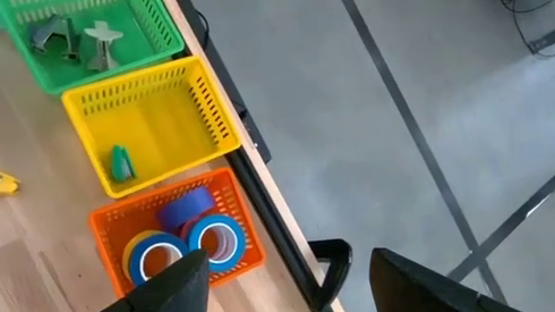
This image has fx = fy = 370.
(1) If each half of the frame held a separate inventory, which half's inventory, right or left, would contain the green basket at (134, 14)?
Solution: Left.
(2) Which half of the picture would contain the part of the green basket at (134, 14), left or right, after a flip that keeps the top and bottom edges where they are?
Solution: Right.
